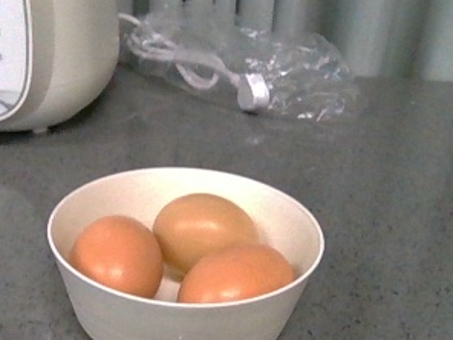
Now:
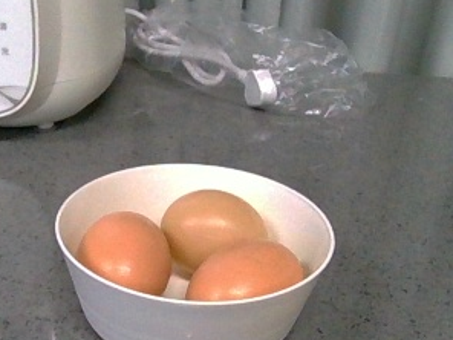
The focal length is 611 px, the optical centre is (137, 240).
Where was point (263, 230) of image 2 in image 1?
[254, 233]
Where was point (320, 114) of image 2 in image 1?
[312, 117]
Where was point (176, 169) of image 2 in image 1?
[168, 173]
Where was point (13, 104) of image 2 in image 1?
[6, 109]
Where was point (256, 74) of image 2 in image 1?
[249, 78]
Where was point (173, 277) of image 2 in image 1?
[165, 280]
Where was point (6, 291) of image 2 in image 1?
[0, 295]
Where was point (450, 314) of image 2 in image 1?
[440, 316]
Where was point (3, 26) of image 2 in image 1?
out of view
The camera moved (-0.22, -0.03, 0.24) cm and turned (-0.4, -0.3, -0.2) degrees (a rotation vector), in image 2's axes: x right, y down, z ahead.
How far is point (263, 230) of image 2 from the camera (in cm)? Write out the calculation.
In image 1: (254, 233)
Lens distortion: small
Corrected for the turn = (254, 233) rotated by (0.4, 0.3, 0.2) degrees = (257, 229)
Parallax in x = 257 - 263 = -6 px, too small to triangulate
Depth ≈ 28.8 cm
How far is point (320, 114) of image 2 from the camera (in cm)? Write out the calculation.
In image 1: (312, 117)
Lens distortion: small
Corrected for the turn = (312, 117) rotated by (0.4, 0.3, 0.2) degrees = (316, 113)
Parallax in x = 316 - 320 = -4 px, too small to triangulate
Depth ≈ 52.3 cm
